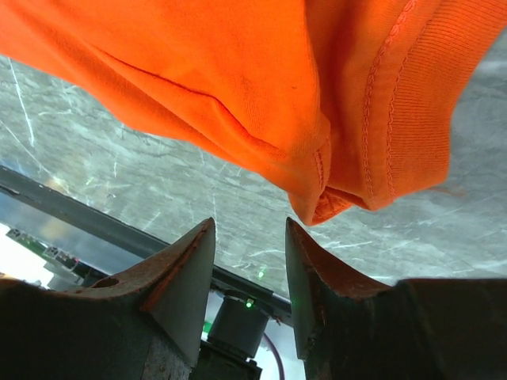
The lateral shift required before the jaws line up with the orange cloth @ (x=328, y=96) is 3 cm right.
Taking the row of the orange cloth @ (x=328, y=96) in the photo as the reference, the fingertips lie below it.
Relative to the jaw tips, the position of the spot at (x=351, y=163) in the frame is higher.
